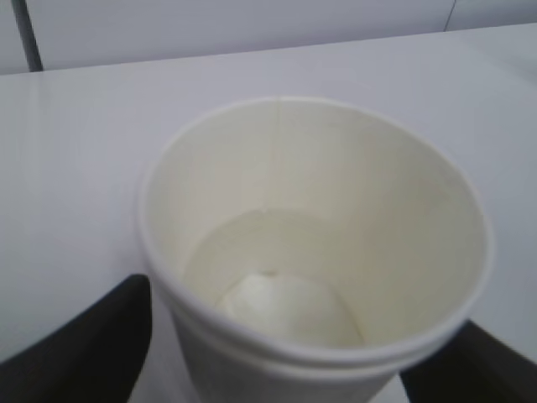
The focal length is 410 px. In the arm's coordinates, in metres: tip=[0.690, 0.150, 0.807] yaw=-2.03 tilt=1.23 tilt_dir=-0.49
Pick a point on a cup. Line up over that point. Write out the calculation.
Cup: at (282, 297)
Where the gripper would land: (268, 343)
Gap right in the picture ≈ 0.005 m
Gap up in the picture ≈ 0.018 m
Picture right, in the arm's axes = (cos(yaw), sin(yaw)) = (cos(-2.03), sin(-2.03)) = (-0.443, -0.896)
Picture up, in the arm's axes = (-sin(yaw), cos(yaw)) = (0.896, -0.443)
Move = gap right × picture right + gap up × picture up = 0.005 × (-0.443, -0.896) + 0.018 × (0.896, -0.443) = (0.014, -0.012) m
Goal = tip + move = (0.690, 0.150) + (0.014, -0.012) = (0.704, 0.138) m
Distance to move = √(0.014² + (-0.012)²) = 0.018 m
Lined up to begin with (within 0.02 m)? 0.018 < 0.02, so yes
